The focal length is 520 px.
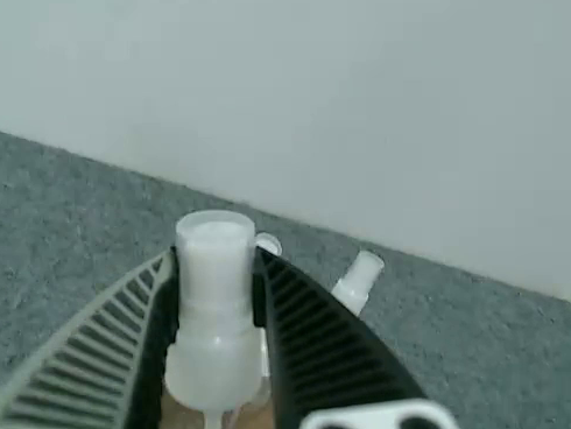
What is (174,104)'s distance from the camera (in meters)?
0.54

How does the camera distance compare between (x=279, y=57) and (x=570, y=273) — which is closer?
(x=279, y=57)

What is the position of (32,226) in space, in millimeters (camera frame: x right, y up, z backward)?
(-217, -11, -441)

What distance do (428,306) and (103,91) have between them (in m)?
0.41

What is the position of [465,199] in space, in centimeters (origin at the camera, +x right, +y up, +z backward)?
(20.6, 1.7, -61.9)

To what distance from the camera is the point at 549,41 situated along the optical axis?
0.50 m

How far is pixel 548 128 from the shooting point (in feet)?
1.83

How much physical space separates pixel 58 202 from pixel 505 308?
502mm

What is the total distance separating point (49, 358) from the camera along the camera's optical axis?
0.09 m

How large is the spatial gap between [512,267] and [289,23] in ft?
1.43

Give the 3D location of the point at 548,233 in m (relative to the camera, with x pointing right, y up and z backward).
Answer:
(0.313, -0.022, -0.653)

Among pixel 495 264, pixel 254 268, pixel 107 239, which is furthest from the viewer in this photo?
pixel 495 264

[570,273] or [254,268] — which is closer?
[254,268]

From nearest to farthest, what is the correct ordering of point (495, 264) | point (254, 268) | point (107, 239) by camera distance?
point (254, 268), point (107, 239), point (495, 264)

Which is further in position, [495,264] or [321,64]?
[495,264]

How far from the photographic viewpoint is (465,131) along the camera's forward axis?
557 mm

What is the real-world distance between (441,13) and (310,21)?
0.12 m

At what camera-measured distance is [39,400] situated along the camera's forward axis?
0.272ft

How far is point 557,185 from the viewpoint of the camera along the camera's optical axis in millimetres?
606

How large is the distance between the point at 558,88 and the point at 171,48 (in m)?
0.38

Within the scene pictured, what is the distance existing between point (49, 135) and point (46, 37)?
0.11 metres

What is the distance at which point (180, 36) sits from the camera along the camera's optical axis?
0.48 meters

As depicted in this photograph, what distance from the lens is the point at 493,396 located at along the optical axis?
51.1 centimetres
